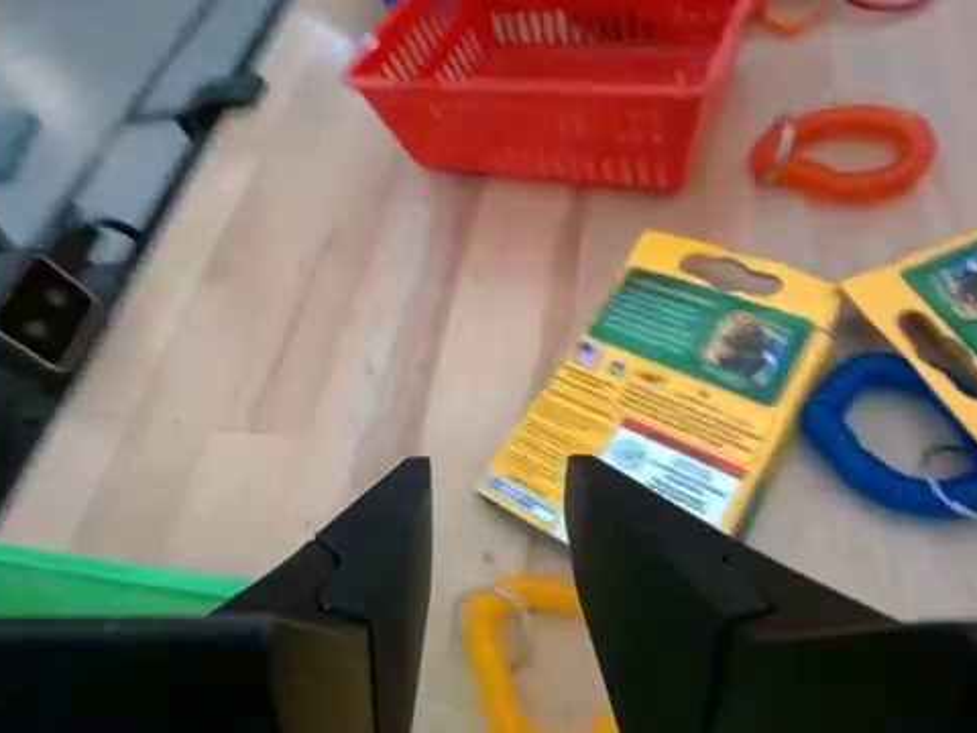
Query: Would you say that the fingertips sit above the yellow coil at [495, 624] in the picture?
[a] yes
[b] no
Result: [a] yes
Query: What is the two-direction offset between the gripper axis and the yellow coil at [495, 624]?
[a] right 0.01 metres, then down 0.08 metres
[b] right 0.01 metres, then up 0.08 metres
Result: [a] right 0.01 metres, then down 0.08 metres
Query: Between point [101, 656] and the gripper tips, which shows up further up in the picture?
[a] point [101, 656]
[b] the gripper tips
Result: [b] the gripper tips
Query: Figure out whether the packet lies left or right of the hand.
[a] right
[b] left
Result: [a] right
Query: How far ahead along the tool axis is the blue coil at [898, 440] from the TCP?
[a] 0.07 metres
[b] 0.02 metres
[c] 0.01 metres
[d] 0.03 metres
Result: [a] 0.07 metres
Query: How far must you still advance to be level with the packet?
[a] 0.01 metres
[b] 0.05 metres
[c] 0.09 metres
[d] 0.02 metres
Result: [c] 0.09 metres
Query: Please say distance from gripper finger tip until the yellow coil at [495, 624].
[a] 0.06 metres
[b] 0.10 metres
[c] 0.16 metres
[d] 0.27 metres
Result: [b] 0.10 metres
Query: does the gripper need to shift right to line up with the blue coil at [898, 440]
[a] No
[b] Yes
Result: [b] Yes
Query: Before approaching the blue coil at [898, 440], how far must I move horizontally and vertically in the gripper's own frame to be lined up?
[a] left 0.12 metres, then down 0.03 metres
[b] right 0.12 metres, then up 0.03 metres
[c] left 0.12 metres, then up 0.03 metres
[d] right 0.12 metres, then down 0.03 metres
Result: [d] right 0.12 metres, then down 0.03 metres
